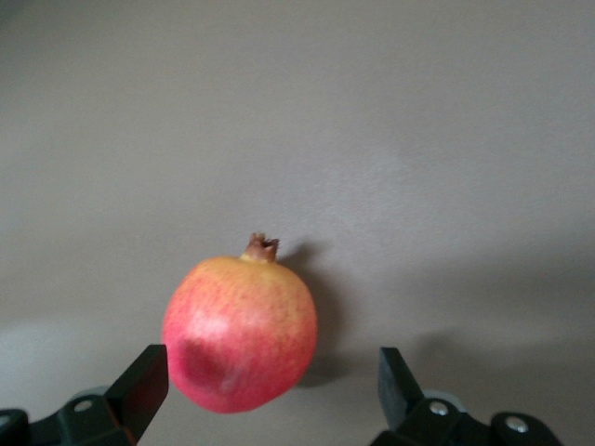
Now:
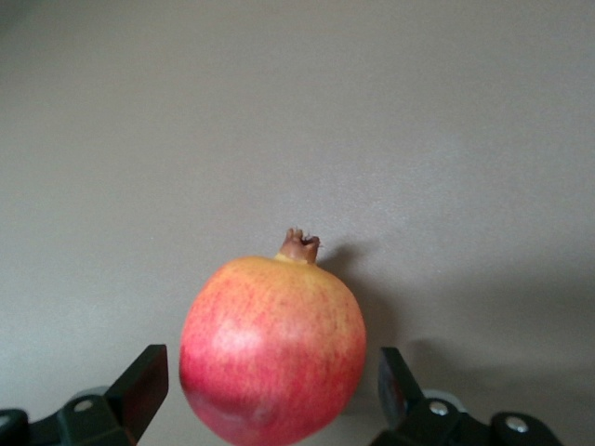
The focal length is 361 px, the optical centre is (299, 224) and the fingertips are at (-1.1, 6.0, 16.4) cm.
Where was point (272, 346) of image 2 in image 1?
[234, 331]
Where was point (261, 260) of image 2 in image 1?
[228, 260]
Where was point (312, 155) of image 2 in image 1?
[277, 165]
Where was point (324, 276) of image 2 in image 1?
[281, 273]
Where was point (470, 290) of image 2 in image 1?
[406, 282]
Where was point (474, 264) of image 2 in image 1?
[409, 260]
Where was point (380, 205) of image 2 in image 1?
[333, 210]
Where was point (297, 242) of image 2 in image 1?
[258, 244]
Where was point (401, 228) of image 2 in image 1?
[350, 229]
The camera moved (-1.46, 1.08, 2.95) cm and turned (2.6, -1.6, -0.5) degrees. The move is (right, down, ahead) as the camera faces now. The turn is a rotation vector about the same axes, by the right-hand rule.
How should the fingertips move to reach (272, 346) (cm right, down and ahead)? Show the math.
In image 1: (234, 331)
Lens distortion: small
With the camera's turn undone = (234, 331) rotated by (-2.6, 1.6, 0.5) degrees = (242, 348)
Shift in x = 242 - 272 = -30 px
Pixels from centre = 242 - 299 = -57 px
Depth = (focal length * move right - pixels from centre * move ahead) / shift = (361 * (-1.46) - (-57) * 2.95) / (-30) = (-527.06 - (-168.15)) / (-30) = -358.91 / (-30) = 12.0 cm
Right of the camera = (x - centre x) * depth / focal length = (272 - 299) * 12.0 / 361 = -0.9 cm
Down from the camera = (y - centre y) * depth / focal length = (346 - 224) * 12.0 / 361 = 4.1 cm
Offset = (right, down, depth) - fingertips = (-0.9, 4.1, 12.0) - (-1.1, 6.0, 16.4) = (0.2, -1.9, -4.4) cm
Between the fingers? no
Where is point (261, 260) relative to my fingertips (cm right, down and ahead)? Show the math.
In image 1: (228, 260)
Lens distortion: small
With the camera's turn undone = (228, 260) rotated by (-2.6, 1.6, 0.5) degrees = (238, 276)
Shift in x = 238 - 261 = -23 px
Pixels from centre = 238 - 299 = -61 px
Depth = (focal length * move right - pixels from centre * move ahead) / shift = (361 * (-1.46) - (-61) * 2.95) / (-23) = (-527.06 - (-179.95)) / (-23) = -347.11 / (-23) = 15.1 cm
Right of the camera = (x - centre x) * depth / focal length = (261 - 299) * 15.1 / 361 = -1.6 cm
Down from the camera = (y - centre y) * depth / focal length = (260 - 224) * 15.1 / 361 = 1.5 cm
Offset = (right, down, depth) - fingertips = (-1.6, 1.5, 15.1) - (-1.1, 6.0, 16.4) = (-0.5, -4.5, -1.3) cm
Between the fingers? no
